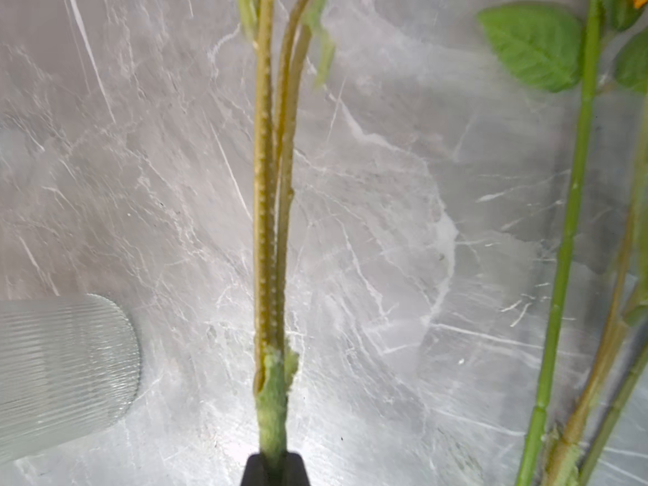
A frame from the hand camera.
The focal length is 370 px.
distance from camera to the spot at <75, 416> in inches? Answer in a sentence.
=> The spot at <75, 416> lies at roughly 7.3 in from the camera.
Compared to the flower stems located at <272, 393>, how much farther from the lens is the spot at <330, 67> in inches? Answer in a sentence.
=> Along the optical axis, the spot at <330, 67> is offset behind the flower stems located at <272, 393> by 5.3 in.
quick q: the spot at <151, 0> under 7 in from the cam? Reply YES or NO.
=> NO
